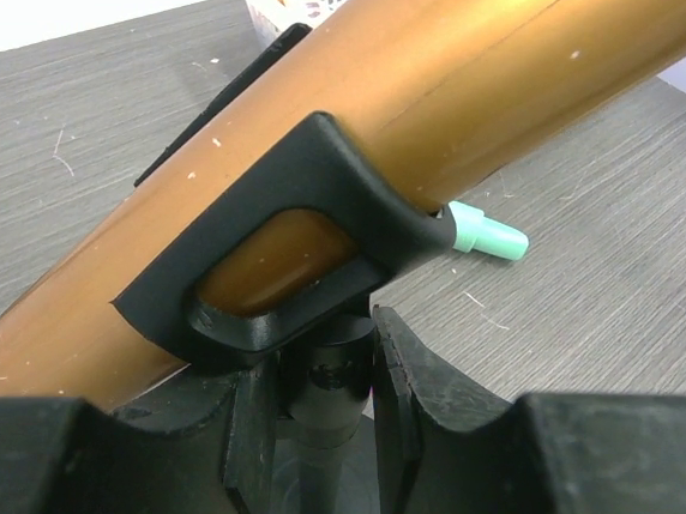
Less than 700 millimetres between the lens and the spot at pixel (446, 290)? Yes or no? Yes
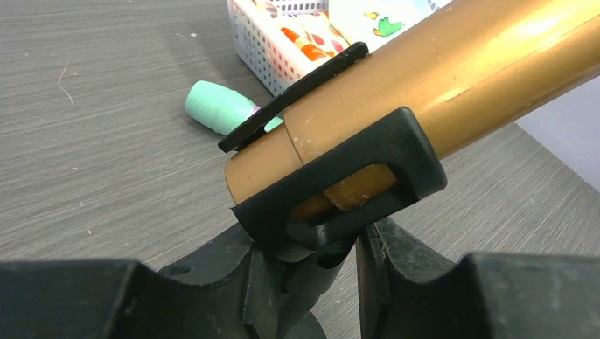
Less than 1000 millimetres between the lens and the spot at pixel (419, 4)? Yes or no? Yes
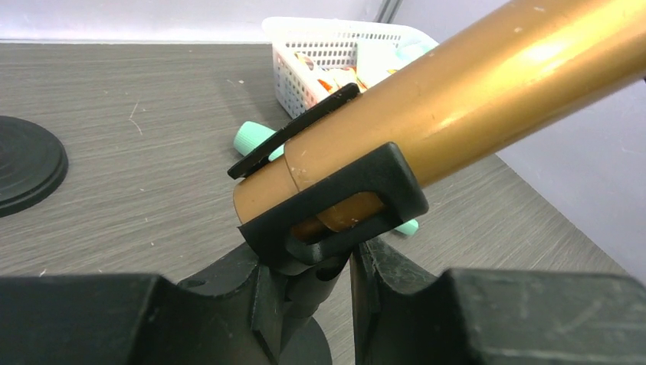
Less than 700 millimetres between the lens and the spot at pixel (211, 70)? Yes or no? Yes
